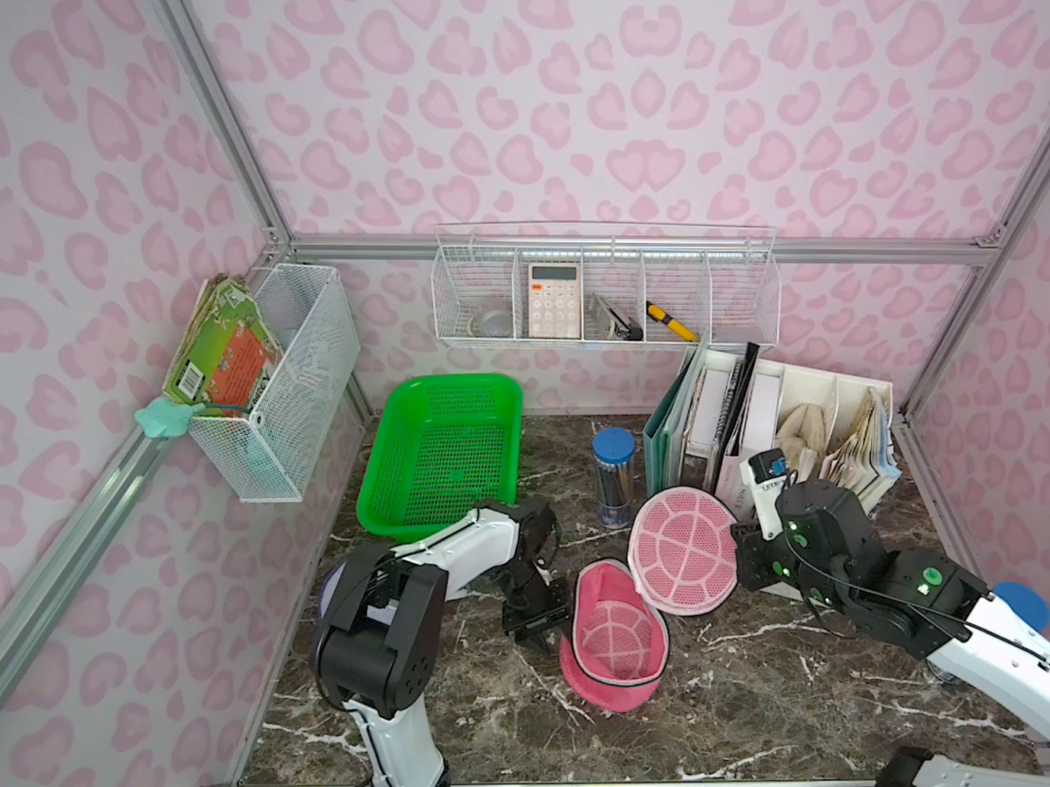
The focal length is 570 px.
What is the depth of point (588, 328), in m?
1.015
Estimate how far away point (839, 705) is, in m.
0.847
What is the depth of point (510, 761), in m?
0.804
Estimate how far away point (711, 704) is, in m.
0.848
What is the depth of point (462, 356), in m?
1.165
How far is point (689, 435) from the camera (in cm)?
84.8
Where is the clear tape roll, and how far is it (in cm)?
(490, 322), 94.5 cm
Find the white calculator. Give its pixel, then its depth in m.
(553, 291), 0.961 m
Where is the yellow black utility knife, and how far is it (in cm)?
(653, 311), 100.6 cm
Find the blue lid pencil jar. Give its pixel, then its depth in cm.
(613, 448), 90.6 cm
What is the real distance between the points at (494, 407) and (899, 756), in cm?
91.6
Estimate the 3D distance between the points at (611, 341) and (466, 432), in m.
0.437
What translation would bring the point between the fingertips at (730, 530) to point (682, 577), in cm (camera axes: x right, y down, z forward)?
-5.6, 6.8, 4.4
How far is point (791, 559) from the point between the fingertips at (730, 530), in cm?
14.6
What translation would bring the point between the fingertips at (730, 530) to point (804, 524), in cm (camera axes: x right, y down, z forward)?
2.0, -3.2, -21.2
